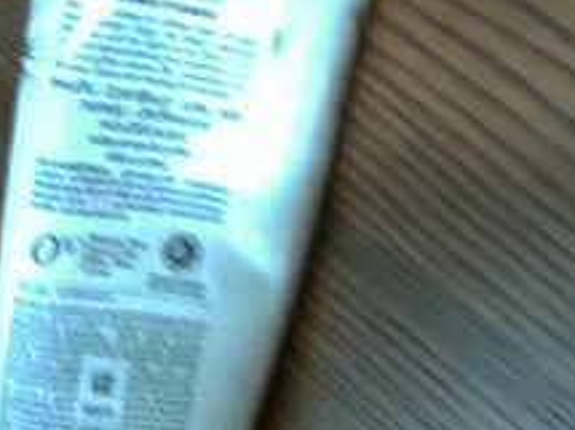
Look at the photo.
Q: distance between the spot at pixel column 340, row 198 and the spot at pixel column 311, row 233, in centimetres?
Close to 1.1cm.
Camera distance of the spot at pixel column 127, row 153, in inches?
Roughly 6.8in from the viewpoint.
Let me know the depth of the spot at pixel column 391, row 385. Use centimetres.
Roughly 18.9cm from the viewpoint.
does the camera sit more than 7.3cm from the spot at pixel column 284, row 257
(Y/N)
Y
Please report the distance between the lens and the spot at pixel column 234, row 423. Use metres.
Approximately 0.190m.
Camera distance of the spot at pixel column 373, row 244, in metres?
I'd say 0.184m.
